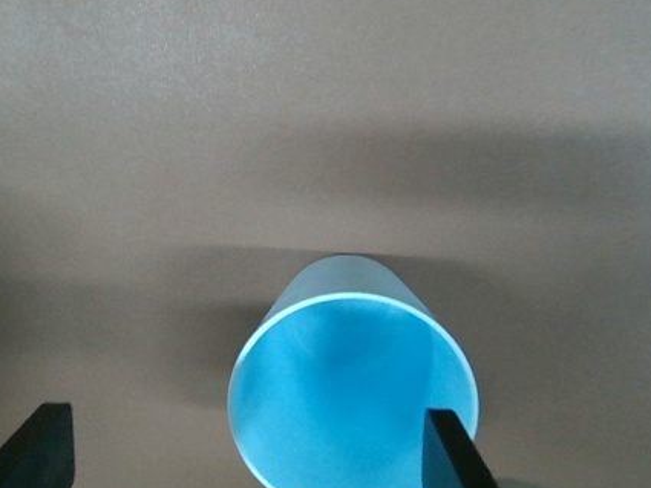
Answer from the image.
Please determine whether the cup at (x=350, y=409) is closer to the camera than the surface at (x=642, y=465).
yes
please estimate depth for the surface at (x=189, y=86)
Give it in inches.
9.5 in
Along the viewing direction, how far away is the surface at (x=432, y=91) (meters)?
0.241 m
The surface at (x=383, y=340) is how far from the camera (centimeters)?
26.3 cm
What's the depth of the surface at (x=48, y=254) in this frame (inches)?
10.2 in
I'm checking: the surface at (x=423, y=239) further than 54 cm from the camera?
no
